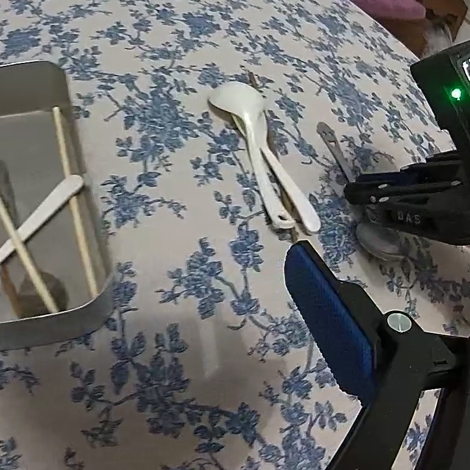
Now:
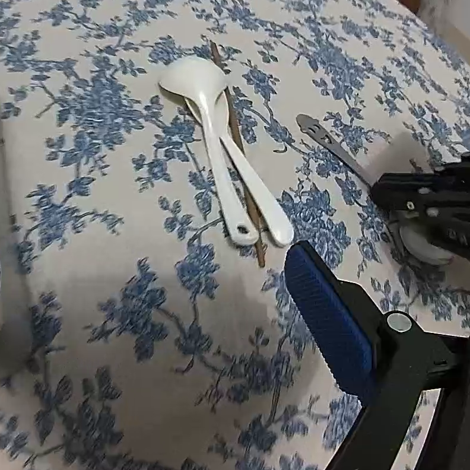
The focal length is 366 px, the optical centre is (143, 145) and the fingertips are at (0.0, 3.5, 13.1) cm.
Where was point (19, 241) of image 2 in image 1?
[97, 220]
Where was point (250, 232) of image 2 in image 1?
[288, 220]
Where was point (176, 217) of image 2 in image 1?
[228, 207]
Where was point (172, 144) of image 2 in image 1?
[222, 151]
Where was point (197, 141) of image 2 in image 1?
[242, 150]
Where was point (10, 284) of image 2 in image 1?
[92, 254]
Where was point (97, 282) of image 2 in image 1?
[165, 255]
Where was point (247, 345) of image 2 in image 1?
[286, 309]
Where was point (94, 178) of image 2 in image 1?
[160, 173]
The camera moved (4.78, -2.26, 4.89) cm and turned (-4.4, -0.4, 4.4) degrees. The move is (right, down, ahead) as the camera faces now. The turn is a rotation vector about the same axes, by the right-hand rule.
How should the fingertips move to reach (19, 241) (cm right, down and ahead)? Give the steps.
In image 1: (97, 220)
Lens distortion: too large to triangulate
Depth ≈ 20.9 cm
Right of the camera ≈ -7.5 cm
Down from the camera ≈ 5.9 cm
Offset = (right, down, depth) - fingertips = (-7.5, 5.9, 20.9) - (0.0, 3.5, 13.1) = (-7.5, 2.4, 7.8) cm
Between the fingers? no
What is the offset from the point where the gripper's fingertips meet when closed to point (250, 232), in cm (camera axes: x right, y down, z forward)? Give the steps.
In image 1: (288, 220)
Lens distortion: large, but it has little effect on this depth
Corrected for the turn = (288, 220) rotated by (4.4, 0.4, -4.4) degrees = (293, 180)
Shift in y = 180 - 232 = -52 px
Pixels from centre = 180 - 145 = 35 px
Depth = (focal length * move down - pixels from centre * move ahead) / shift = (366 * (-2.26) - 35 * 4.89) / (-52) = (-827.16 - 171.15) / (-52) = -998.31 / (-52) = 19.2 cm
Right of the camera ≈ 5.9 cm
Down from the camera ≈ 4.8 cm
Offset = (right, down, depth) - fingertips = (5.9, 4.8, 19.2) - (0.0, 3.5, 13.1) = (5.9, 1.3, 6.1) cm
Between the fingers? no
